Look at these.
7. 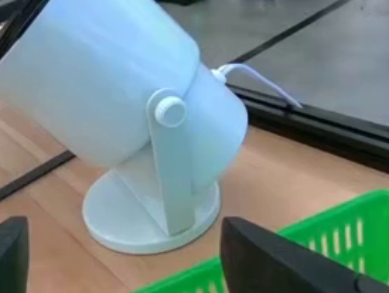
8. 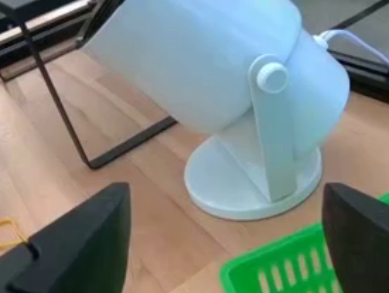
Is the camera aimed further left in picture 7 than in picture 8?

no

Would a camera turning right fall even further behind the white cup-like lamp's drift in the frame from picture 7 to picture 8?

no

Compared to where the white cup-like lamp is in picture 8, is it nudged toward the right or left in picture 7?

left

